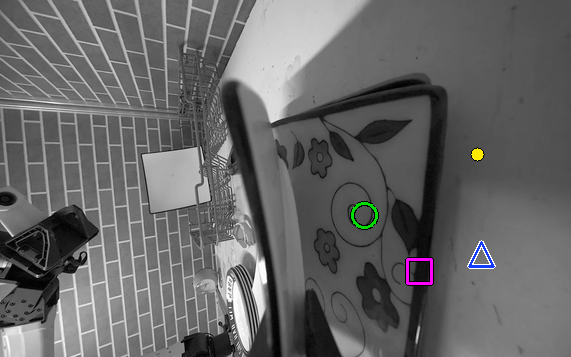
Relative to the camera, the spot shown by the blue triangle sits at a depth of 110mm.
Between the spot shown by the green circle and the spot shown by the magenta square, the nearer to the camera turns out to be the spot shown by the magenta square.
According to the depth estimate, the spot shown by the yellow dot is 109mm from the camera.
